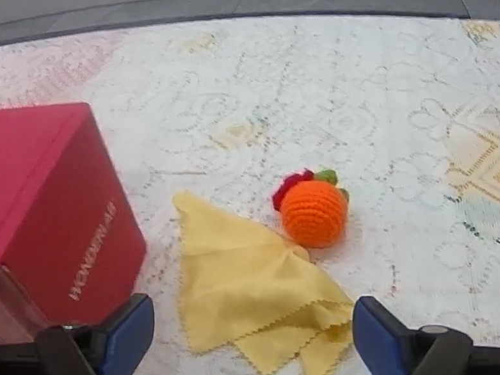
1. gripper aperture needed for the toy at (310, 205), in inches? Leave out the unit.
1.7
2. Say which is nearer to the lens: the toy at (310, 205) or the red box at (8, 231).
red box
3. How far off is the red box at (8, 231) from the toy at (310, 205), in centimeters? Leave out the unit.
16.7
